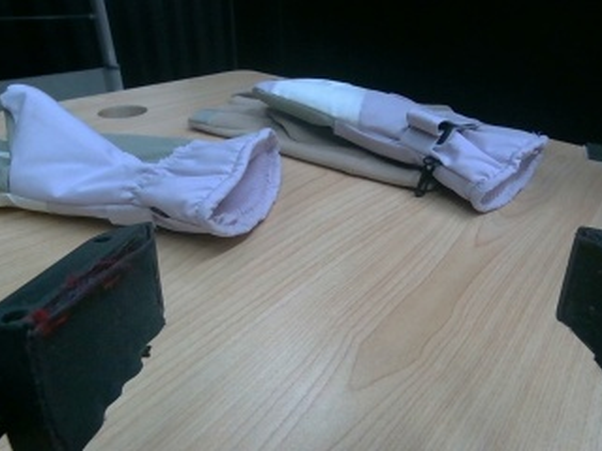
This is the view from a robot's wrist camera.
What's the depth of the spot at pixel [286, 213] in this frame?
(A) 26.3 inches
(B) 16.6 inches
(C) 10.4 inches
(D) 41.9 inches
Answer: (C)
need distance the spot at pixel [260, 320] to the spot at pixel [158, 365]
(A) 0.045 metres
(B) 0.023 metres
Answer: (A)
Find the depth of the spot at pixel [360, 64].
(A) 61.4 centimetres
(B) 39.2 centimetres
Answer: (A)
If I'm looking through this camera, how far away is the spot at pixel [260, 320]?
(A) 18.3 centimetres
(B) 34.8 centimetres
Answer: (A)
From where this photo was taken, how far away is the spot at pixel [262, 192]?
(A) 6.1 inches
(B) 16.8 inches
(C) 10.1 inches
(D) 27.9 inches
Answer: (C)
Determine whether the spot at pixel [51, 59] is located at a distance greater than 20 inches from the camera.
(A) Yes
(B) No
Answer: (A)
